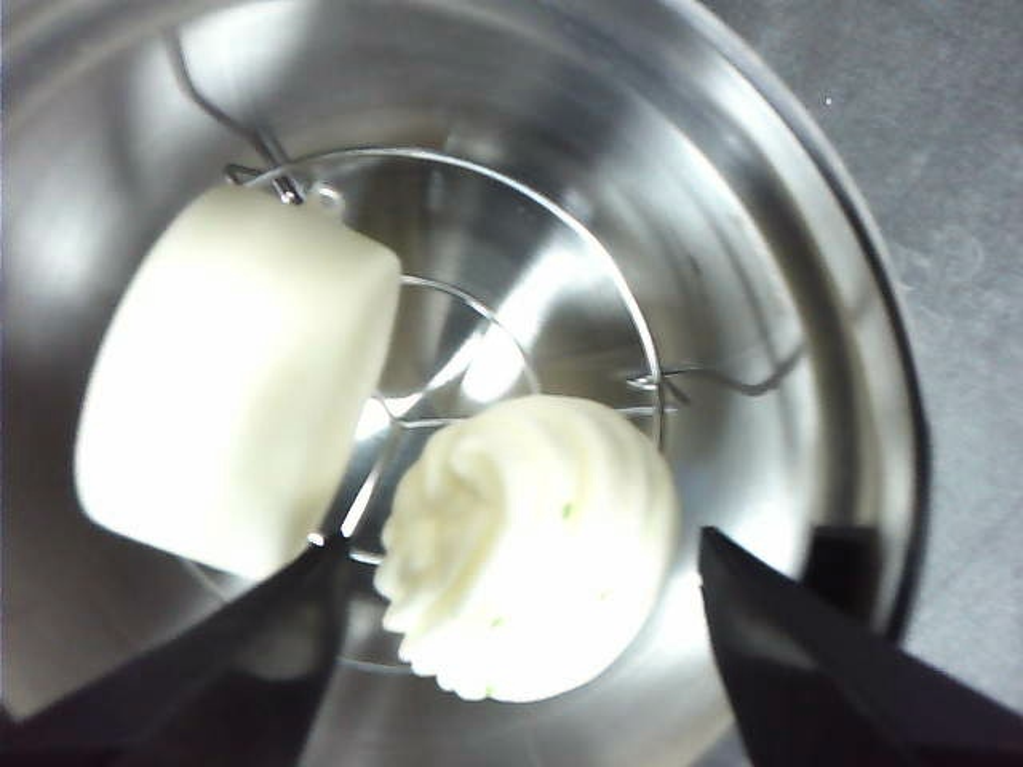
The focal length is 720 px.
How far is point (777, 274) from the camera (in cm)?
18.1
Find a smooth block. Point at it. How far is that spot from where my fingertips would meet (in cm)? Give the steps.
Where the fingertips would meet: at (530, 554), depth ≈ 12.3 cm
Smooth block: at (232, 393), depth ≈ 10.2 cm
Forward = object depth - fingertip depth = 10.2 - 12.3 = -2.1 cm
Right of the fingertips ≈ -4.2 cm
Down from the fingertips ≈ -2.8 cm
Total distance = sqrt(forward^2 + right^2 + down^2) = sqrt((-2.1)^2 + (-4.2)^2 + (-2.8)^2) = 5.5 cm
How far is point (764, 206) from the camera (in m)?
0.179
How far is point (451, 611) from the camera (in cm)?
11.6
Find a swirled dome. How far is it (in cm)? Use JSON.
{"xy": [528, 544], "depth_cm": 11.5}
